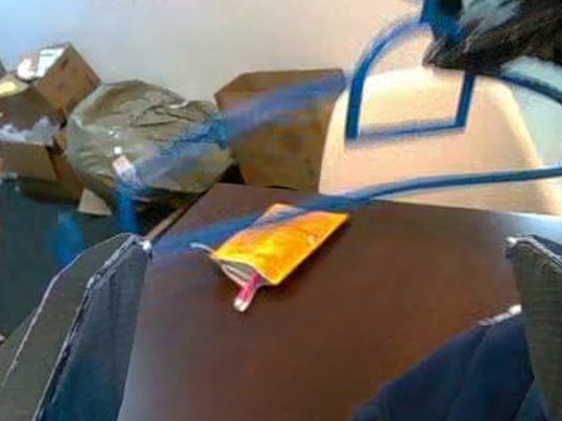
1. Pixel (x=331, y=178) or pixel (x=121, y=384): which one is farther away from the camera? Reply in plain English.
In terms of distance to the camera, between pixel (x=331, y=178) and pixel (x=121, y=384) the larger belongs to pixel (x=331, y=178).
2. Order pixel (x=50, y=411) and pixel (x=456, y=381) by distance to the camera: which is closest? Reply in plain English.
Comparing how far pixel (x=50, y=411) and pixel (x=456, y=381) are from the camera, the nearer is pixel (x=50, y=411).
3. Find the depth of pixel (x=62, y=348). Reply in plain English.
In this image, the depth of pixel (x=62, y=348) is roughly 74 millimetres.
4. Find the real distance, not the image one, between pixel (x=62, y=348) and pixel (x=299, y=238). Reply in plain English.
The vector from pixel (x=62, y=348) to pixel (x=299, y=238) has a length of 631 millimetres.
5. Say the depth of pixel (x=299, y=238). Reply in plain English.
Pixel (x=299, y=238) appears at a camera distance of 703 millimetres.
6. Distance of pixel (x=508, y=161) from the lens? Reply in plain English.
The camera sees pixel (x=508, y=161) at a depth of 791 millimetres.
